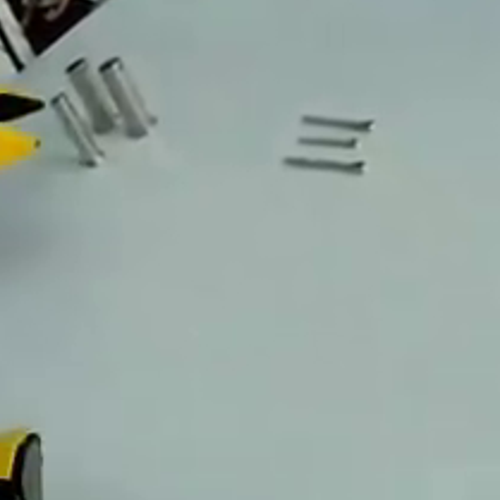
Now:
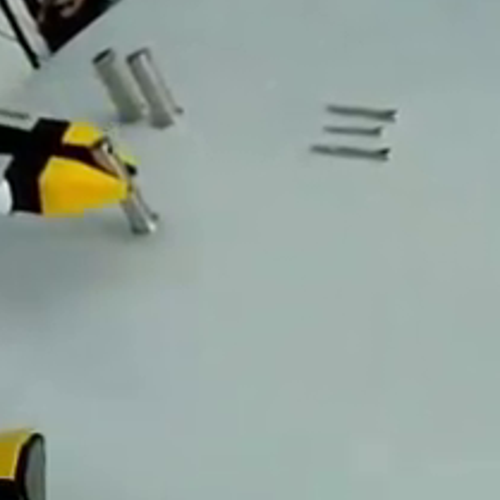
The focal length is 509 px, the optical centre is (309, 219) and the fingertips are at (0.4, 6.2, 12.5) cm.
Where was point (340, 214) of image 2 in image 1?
[316, 228]
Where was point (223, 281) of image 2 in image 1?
[199, 294]
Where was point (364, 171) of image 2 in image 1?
[342, 182]
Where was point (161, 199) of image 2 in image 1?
[139, 210]
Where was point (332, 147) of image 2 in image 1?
[307, 159]
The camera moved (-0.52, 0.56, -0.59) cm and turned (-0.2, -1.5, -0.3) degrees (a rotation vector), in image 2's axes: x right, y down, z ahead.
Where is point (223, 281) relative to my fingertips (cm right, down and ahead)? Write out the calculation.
In image 1: (199, 294)
Lens distortion: too large to triangulate
Depth ≈ 25.8 cm
Right of the camera = (x - centre x) · depth / focal length = (223 - 309) · 25.8 / 509 = -4.4 cm
Down from the camera = (y - centre y) · depth / focal length = (281 - 219) · 25.8 / 509 = 3.1 cm
Offset = (right, down, depth) - fingertips = (-4.4, 3.1, 25.8) - (0.4, 6.2, 12.5) = (-4.8, -3.1, 13.3) cm
Would the fingertips close on that exact spot? no
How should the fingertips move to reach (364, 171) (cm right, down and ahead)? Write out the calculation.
In image 1: (342, 182)
Lens distortion: small
Without the rotation = (342, 182) rotated by (0.2, 1.5, 0.3) degrees = (356, 180)
Parallax in y = 180 - 171 = 9 px, too small to triangulate
Depth ≈ 28.9 cm
Right of the camera = (x - centre x) · depth / focal length = (364 - 309) · 28.9 / 509 = 3.1 cm
Down from the camera = (y - centre y) · depth / focal length = (171 - 219) · 28.9 / 509 = -2.7 cm
Offset = (right, down, depth) - fingertips = (3.1, -2.7, 28.9) - (0.4, 6.2, 12.5) = (2.7, -8.9, 16.4) cm
Would the fingertips close on that exact spot? no
